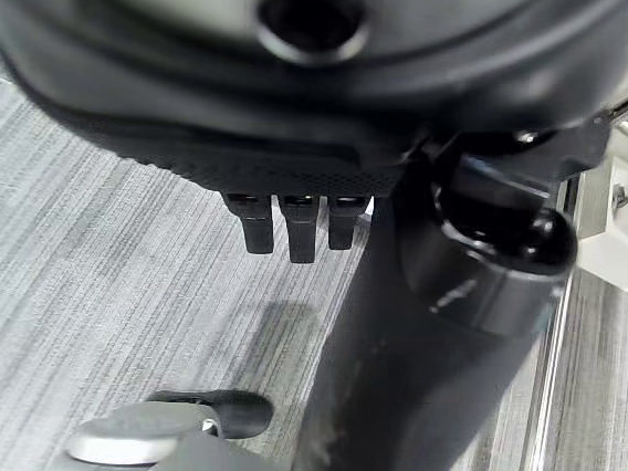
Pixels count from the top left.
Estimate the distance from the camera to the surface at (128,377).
The surface at (128,377) lies at roughly 52.2 cm from the camera.
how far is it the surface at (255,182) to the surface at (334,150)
Between the surface at (255,182) and the surface at (334,150), the distance is 2.7 cm.
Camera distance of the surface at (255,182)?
The surface at (255,182) is at a depth of 8.2 cm.
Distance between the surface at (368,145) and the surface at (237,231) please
A straight line from the surface at (368,145) to the surface at (237,231) would be 57.5 cm long.
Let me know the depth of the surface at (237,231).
From the lens, the surface at (237,231) is about 61.6 cm away.
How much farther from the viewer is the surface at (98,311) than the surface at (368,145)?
Seen from the camera, the surface at (98,311) lies further off than the surface at (368,145) by about 47.8 cm.
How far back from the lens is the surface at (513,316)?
The surface at (513,316) appears at a camera distance of 6.0 cm.
